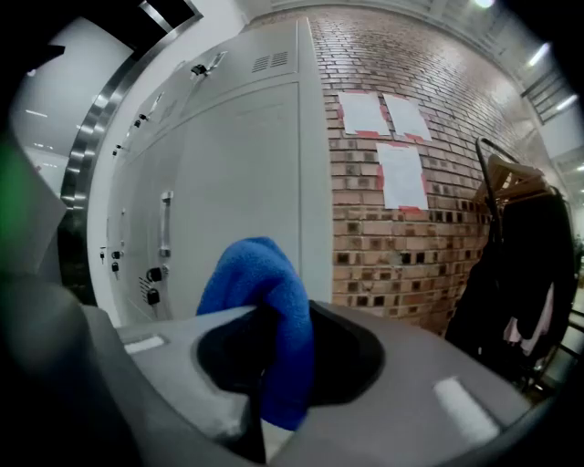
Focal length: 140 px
camera range to point x=183, y=195: 6.7 in
farther target (point x=402, y=187, point x=189, y=185): point x=402, y=187
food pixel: not in frame
measured distance the blue cloth located at x=290, y=332 to point x=202, y=261: 5.8 in
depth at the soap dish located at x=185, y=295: not found
